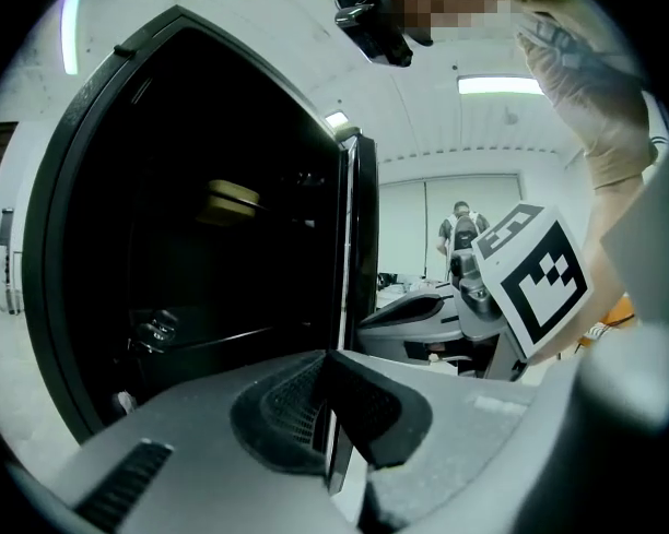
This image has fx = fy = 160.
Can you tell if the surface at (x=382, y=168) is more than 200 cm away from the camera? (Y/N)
Y

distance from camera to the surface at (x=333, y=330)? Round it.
around 30 cm

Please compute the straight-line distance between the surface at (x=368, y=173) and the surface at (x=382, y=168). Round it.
around 342 cm

